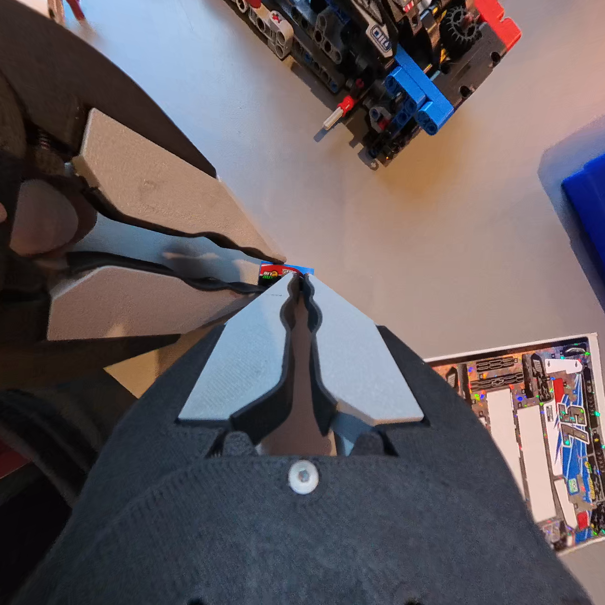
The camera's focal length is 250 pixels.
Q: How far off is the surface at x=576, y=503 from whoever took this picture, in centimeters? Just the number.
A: 20
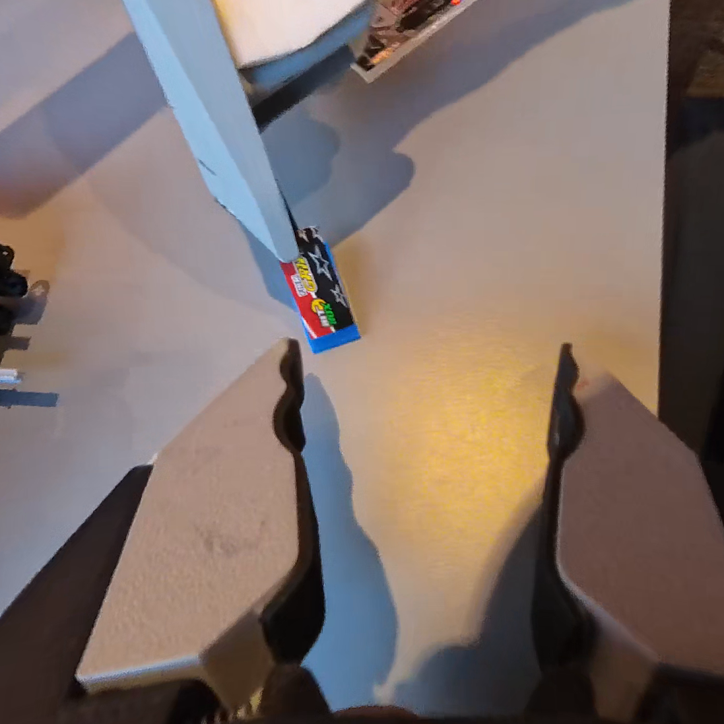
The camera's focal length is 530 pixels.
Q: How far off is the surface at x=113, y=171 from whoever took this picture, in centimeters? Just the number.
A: 22
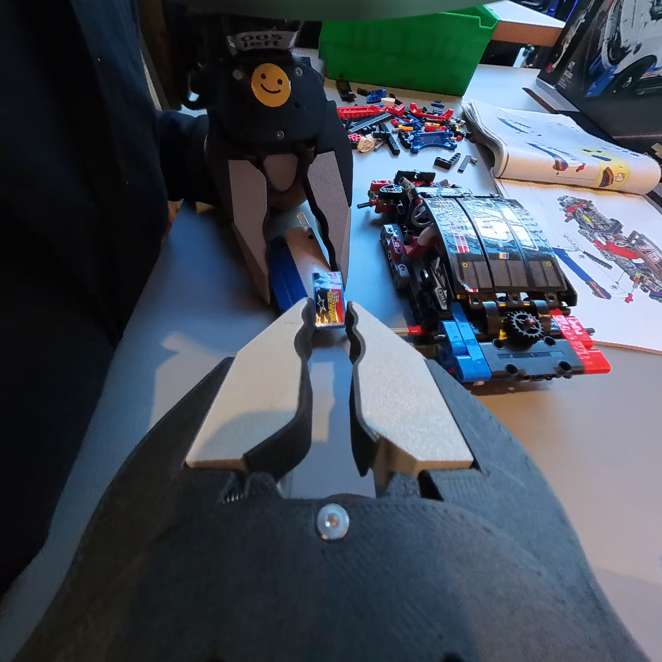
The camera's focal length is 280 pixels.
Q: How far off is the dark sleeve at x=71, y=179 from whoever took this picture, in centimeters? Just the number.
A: 13
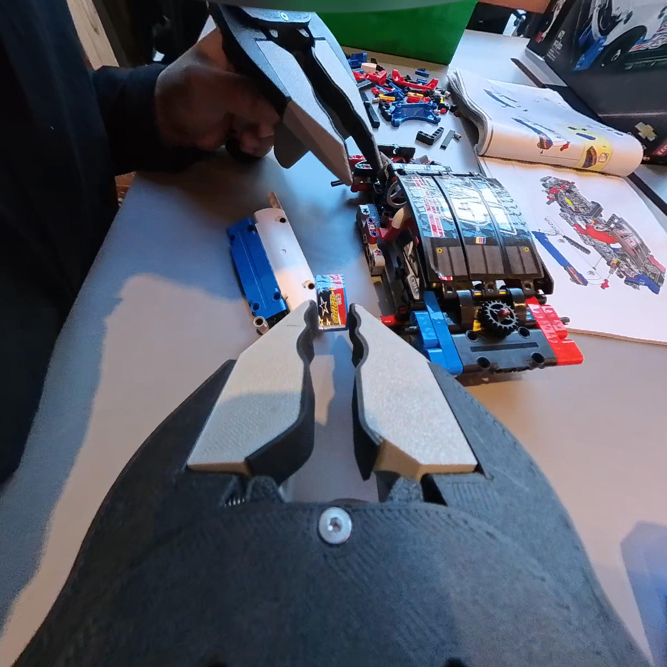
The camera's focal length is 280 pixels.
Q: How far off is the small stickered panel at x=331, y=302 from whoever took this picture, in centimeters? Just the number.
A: 15
